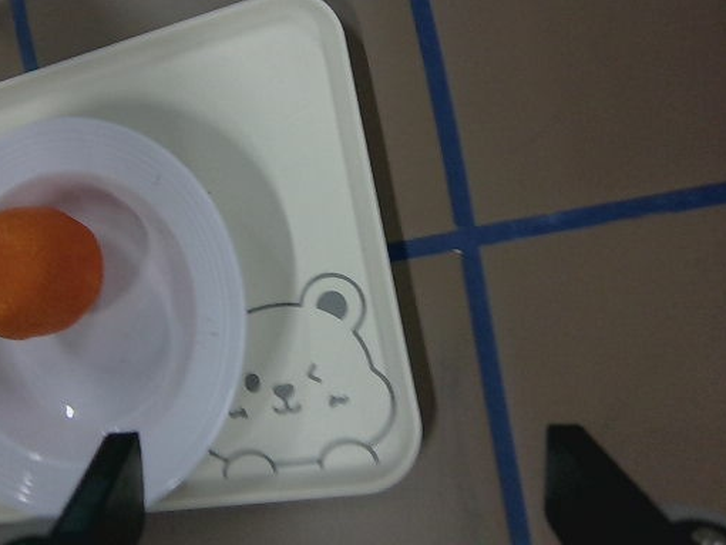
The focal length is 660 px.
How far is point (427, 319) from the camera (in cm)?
33.4
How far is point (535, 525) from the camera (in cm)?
31.6
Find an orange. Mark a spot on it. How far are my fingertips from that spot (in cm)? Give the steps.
Where the fingertips would meet: at (339, 441), depth ≈ 16.0 cm
Orange: at (24, 273), depth ≈ 33.4 cm
Ahead = object depth - fingertip depth = 33.4 - 16.0 = 17.4 cm
Right of the fingertips ≈ -14.6 cm
Down from the fingertips ≈ -2.2 cm
Distance = √(ahead² + right² + down²) = √(17.4² + (-14.6)² + (-2.2)²) = 22.8 cm
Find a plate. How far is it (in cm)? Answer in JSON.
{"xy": [195, 330], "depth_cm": 36.1}
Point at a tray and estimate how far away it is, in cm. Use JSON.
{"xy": [316, 133], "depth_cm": 35.4}
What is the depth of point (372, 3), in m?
0.348
